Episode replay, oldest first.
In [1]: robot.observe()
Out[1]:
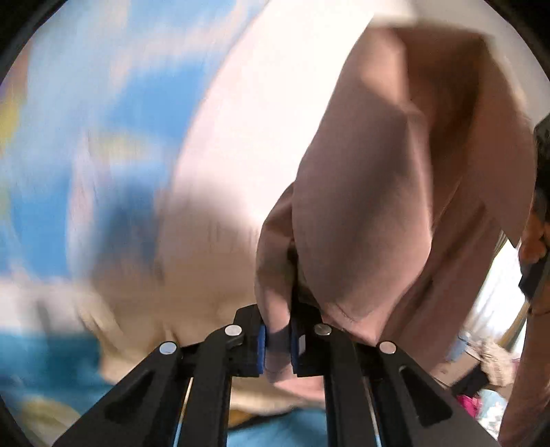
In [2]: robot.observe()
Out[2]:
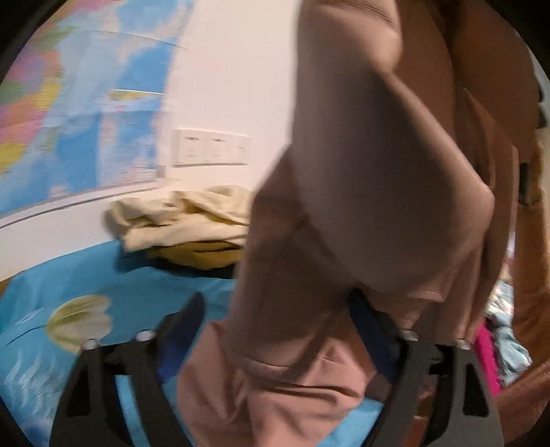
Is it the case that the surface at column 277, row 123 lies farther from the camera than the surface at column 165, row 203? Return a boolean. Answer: true
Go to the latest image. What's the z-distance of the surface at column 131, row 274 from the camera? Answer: 11.3 inches
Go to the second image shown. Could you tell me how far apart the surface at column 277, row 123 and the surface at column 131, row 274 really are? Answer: 21.5 inches
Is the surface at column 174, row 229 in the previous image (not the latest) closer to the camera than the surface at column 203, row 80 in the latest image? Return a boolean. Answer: true
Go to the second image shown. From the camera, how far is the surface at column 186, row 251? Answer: 11.7 inches
